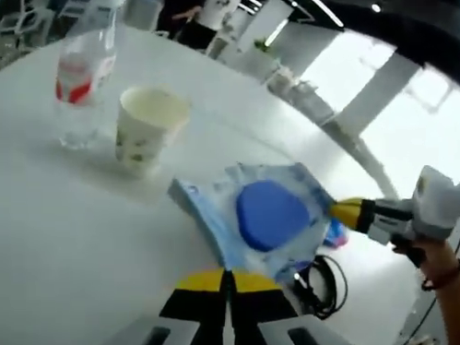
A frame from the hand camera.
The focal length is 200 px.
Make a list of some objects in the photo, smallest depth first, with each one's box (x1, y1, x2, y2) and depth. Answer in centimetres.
- paper cup: [115, 88, 190, 176], 16.5 cm
- black cable: [292, 255, 348, 320], 21.1 cm
- white chair: [205, 31, 236, 59], 223.0 cm
- green potted plant: [254, 38, 270, 54], 271.3 cm

